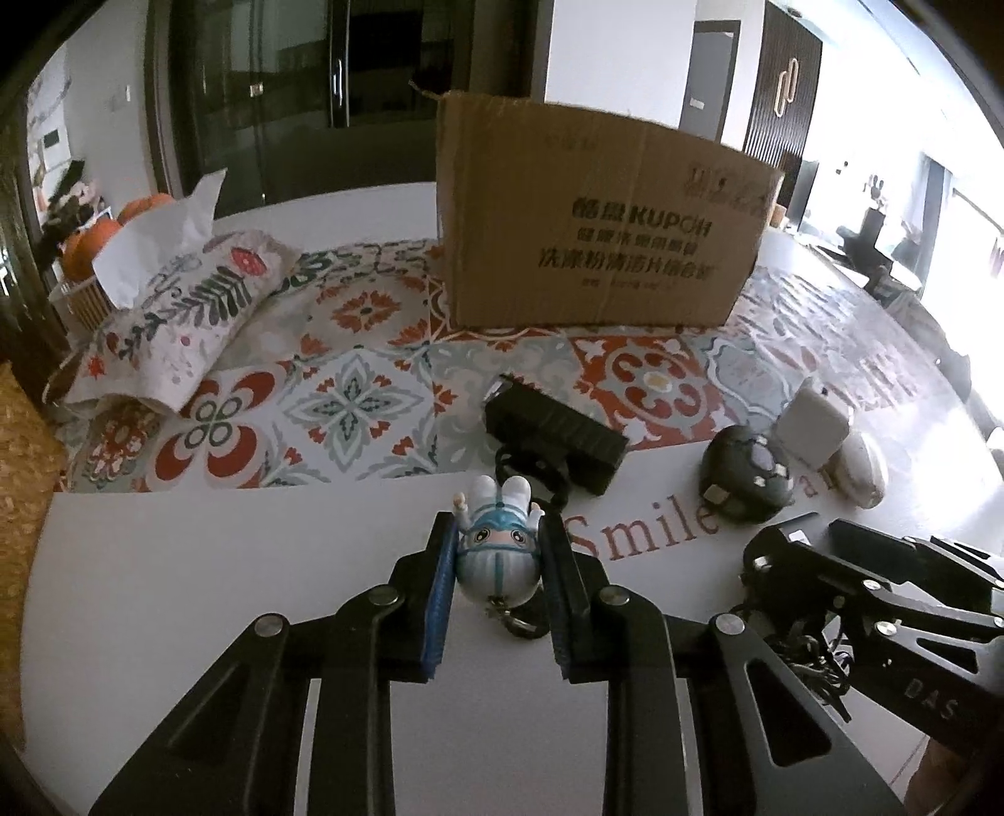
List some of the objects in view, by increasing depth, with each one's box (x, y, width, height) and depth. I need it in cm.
- black round device: [700, 426, 93, 97]; 15.3 cm
- white plastic cube: [772, 377, 81, 93]; 17.4 cm
- brown cardboard box: [437, 92, 344, 235]; 19.2 cm

